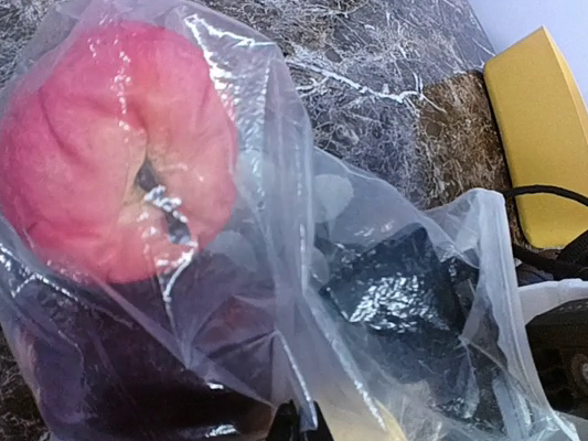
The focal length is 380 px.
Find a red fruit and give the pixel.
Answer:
(113,149)

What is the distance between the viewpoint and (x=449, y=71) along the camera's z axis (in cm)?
39.7

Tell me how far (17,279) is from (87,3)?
0.135 meters

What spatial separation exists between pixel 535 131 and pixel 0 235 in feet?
1.655

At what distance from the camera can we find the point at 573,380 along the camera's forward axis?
8.6cm

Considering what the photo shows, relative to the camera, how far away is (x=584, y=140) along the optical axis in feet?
1.092

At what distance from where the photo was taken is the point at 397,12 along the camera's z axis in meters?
0.356

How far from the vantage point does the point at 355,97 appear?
0.265m

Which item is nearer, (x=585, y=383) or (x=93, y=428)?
(x=585, y=383)

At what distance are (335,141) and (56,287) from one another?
0.181 meters

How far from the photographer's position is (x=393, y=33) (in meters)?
0.333

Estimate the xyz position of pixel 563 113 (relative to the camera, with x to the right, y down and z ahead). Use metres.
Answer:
(0.317, -0.125, 0.355)

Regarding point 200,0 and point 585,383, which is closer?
point 585,383

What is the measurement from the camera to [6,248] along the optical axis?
114mm

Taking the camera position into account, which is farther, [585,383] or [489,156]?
[489,156]

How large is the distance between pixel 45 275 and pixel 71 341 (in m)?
0.026

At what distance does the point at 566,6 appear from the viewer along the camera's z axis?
0.507 metres

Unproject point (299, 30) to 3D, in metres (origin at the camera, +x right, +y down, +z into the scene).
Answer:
(0.004, -0.135, 0.246)
